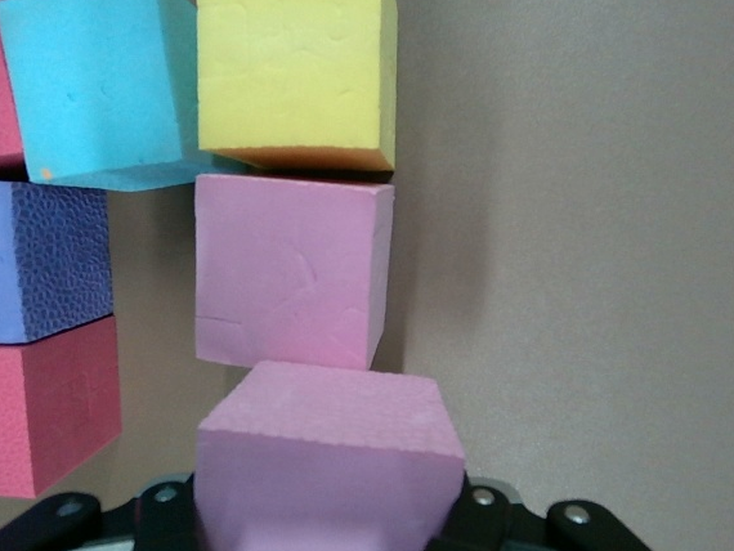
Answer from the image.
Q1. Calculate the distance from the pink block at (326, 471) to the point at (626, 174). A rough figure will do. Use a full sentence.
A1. Going straight from the pink block at (326, 471) to the point at (626, 174) covers 0.17 m.

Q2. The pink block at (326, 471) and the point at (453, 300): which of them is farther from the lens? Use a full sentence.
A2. Of the pink block at (326, 471) and the point at (453, 300), the one with the larger depth is the point at (453, 300).

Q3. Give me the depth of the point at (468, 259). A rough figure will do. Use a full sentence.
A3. The image puts the point at (468, 259) at a depth of 0.21 m.

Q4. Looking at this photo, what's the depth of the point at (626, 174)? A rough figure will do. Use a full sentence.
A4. Measured from the camera, the point at (626, 174) is 0.20 m away.

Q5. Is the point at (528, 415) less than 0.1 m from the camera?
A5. No.

